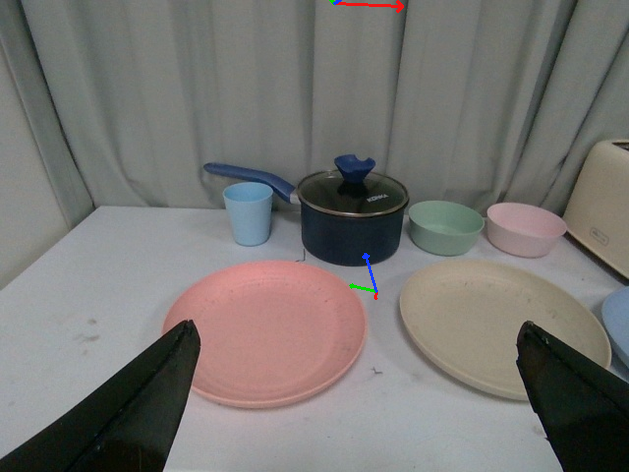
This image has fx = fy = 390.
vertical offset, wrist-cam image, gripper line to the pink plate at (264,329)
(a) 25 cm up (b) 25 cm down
b
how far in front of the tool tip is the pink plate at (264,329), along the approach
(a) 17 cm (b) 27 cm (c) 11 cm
b
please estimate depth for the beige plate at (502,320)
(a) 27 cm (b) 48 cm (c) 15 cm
b
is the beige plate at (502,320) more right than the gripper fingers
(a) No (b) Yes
b
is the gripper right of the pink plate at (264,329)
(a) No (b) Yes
b
